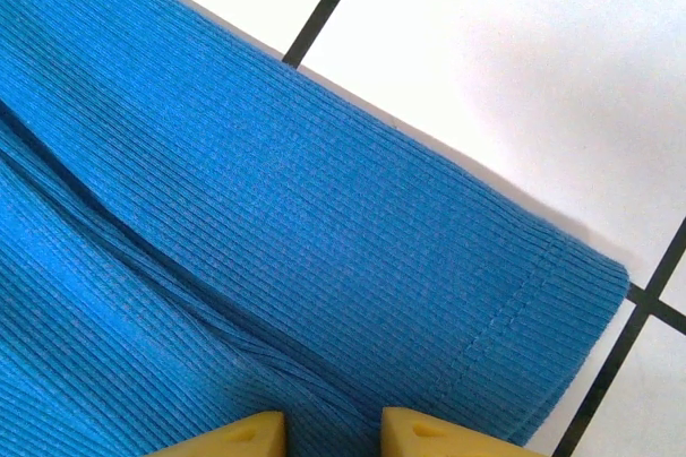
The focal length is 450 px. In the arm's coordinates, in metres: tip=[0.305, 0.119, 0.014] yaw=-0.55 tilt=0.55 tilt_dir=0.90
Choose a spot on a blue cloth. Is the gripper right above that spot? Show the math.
Blue cloth: pixel (204, 244)
Spot straight below the gripper: (333, 434)
Error right in the picture ≈ -0.027 m
Error up in the picture ≈ 0.040 m
Picture right, in the arm's axes = (cos(yaw), sin(yaw)) = (cos(-0.55), sin(-0.55)) = (0.853, -0.523)
Picture up, in the arm's axes = (-sin(yaw), cos(yaw)) = (0.523, 0.853)
Move = error right · picture right + error up · picture up = -0.027 · (0.853, -0.523) + 0.040 · (0.523, 0.853) = (-0.002, 0.048) m
New position = tip + move = (0.305, 0.119) + (-0.002, 0.048) = (0.303, 0.167) m
Distance to move = √((-0.002)² + 0.048²) = 0.048 m
Lined up (within 0.02 m)? 0.048 ≥ 0.02, so no
